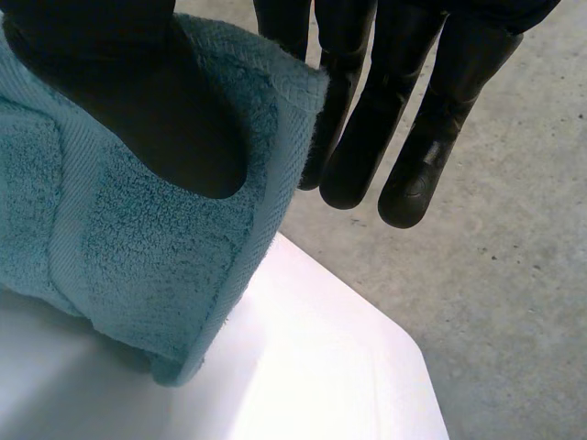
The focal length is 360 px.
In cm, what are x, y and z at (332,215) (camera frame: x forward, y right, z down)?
(67.1, 7.8, -0.2)

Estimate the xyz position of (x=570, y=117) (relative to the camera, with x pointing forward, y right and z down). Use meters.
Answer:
(0.568, 0.445, -0.158)

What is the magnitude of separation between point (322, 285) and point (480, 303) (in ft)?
1.000

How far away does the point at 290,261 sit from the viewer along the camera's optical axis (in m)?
0.601

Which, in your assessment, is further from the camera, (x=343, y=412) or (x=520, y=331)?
(x=520, y=331)

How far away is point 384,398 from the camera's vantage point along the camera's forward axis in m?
0.431

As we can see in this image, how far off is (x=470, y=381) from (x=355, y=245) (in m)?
0.352

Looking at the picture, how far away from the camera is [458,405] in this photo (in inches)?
27.93

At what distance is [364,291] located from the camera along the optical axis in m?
0.690

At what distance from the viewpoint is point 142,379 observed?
0.246m

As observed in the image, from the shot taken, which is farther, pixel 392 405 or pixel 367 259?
pixel 367 259

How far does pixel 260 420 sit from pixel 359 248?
437 mm

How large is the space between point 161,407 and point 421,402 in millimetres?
386

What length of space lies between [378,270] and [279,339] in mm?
342

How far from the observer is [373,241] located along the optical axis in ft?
2.192

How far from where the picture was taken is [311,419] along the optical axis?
315 millimetres

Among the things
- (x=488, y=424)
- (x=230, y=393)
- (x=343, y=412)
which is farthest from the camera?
(x=488, y=424)

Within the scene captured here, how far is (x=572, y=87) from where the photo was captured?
558 mm

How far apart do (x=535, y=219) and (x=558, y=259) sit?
84mm

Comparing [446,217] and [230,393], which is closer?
[230,393]

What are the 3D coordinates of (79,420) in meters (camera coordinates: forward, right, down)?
(0.200, -0.118, 0.114)

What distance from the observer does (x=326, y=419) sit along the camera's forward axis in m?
0.329

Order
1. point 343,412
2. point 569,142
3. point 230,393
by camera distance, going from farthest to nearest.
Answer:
point 569,142 > point 343,412 > point 230,393
